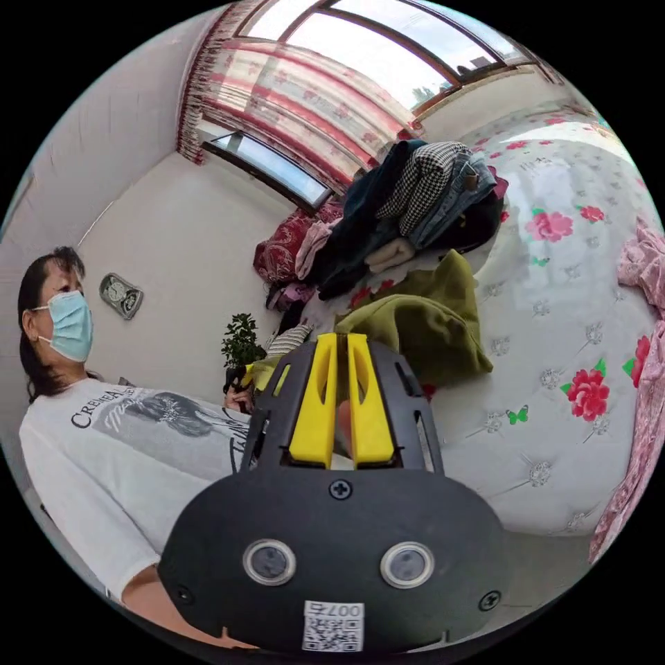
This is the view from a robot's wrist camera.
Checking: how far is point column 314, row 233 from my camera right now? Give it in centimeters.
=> 77.4 cm
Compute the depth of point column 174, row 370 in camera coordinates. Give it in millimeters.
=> 1224 mm
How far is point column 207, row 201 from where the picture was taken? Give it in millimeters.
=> 1391 mm
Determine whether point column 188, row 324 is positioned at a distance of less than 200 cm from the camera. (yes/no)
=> yes
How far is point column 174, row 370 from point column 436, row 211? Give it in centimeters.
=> 182.3 cm
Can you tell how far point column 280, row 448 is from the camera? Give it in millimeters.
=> 60 mm
